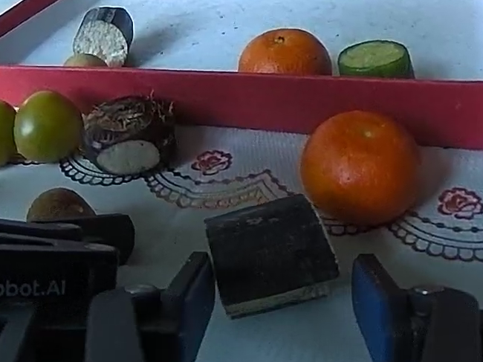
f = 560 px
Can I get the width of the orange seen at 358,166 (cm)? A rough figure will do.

Around 4cm across.

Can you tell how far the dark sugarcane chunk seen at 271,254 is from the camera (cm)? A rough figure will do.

14cm, roughly.

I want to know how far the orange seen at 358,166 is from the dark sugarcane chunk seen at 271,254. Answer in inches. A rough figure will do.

Estimated: 2in.

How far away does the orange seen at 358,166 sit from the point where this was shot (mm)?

It's roughly 184mm from the lens.

